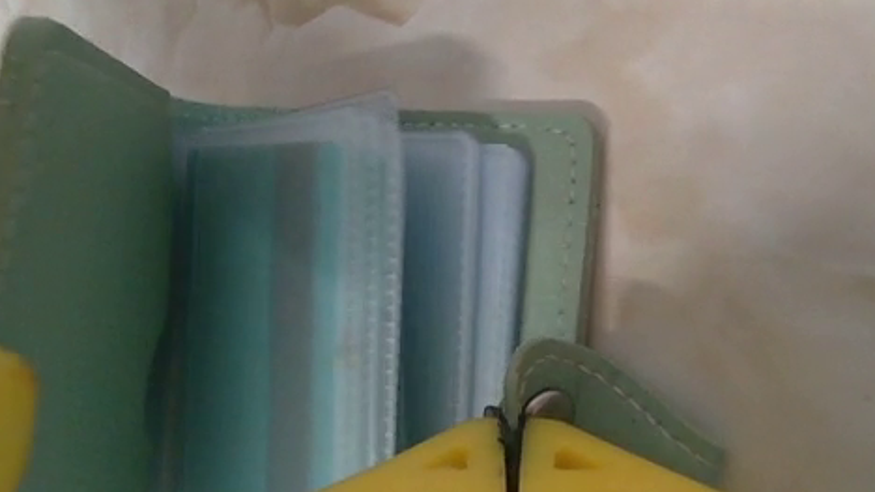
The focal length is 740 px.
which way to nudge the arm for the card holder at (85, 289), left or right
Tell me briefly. Left, as far as I can tell.
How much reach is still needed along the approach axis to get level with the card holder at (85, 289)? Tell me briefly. The card holder at (85, 289): 13 millimeters.
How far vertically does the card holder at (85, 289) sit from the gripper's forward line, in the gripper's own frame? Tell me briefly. Estimate: 17 millimeters up.
